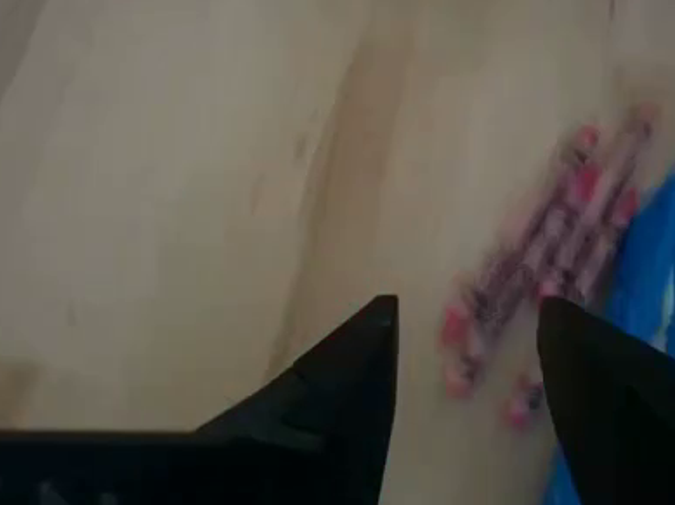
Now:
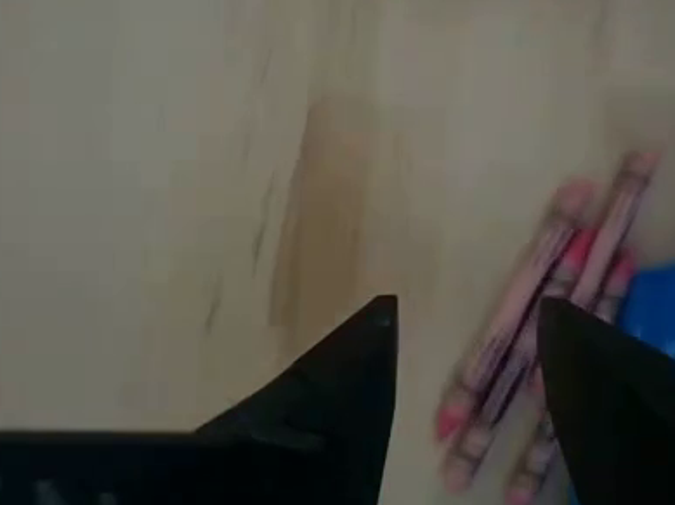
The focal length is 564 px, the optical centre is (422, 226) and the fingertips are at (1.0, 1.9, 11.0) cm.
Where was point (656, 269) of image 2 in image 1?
[654, 202]
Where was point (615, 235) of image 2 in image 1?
[617, 174]
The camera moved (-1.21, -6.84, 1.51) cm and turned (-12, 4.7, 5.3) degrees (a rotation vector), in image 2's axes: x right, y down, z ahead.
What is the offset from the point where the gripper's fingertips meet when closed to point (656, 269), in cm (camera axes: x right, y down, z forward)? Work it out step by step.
Match in image 1: (654, 202)
Lens distortion: small
With the camera's turn undone = (654, 202) rotated by (12, -4.7, -5.3) degrees = (600, 64)
Parallax in y = 64 - 269 = -205 px
Pixels from centre = 64 - 226 = -162 px
Depth = (focal length * move down - pixels from centre * move ahead) / parallax = (564 * (-6.84) - (-162) * 1.51) / (-205) = (-3857.76 - (-244.62)) / (-205) = -3613.14 / (-205) = 17.6 cm
Right of the camera = (x - centre x) * depth / focal length = (656 - 422) * 17.6 / 564 = 7.3 cm
Down from the camera = (y - centre y) * depth / focal length = (269 - 226) * 17.6 / 564 = 1.3 cm
From the fingertips = (right, down, depth) - fingertips = (7.3, 1.3, 17.6) - (1.0, 1.9, 11.0) = (6.3, -0.6, 6.6) cm
Is that point where the fingertips would close? no
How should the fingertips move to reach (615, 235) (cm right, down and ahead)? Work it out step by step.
Match in image 1: (617, 174)
Lens distortion: small
With the camera's turn undone = (617, 174) rotated by (12, -4.7, -5.3) degrees = (563, 37)
Parallax in y = 37 - 235 = -198 px
Pixels from centre = 37 - 226 = -189 px
Depth = (focal length * move down - pixels from centre * move ahead) / parallax = (564 * (-6.84) - (-189) * 1.51) / (-198) = (-3857.76 - (-285.39)) / (-198) = -3572.37 / (-198) = 18.0 cm
Right of the camera = (x - centre x) * depth / focal length = (615 - 422) * 18.0 / 564 = 6.2 cm
Down from the camera = (y - centre y) * depth / focal length = (235 - 226) * 18.0 / 564 = 0.3 cm
From the fingertips = (right, down, depth) - fingertips = (6.2, 0.3, 18.0) - (1.0, 1.9, 11.0) = (5.2, -1.6, 7.0) cm
Is that point where the fingertips would close? no
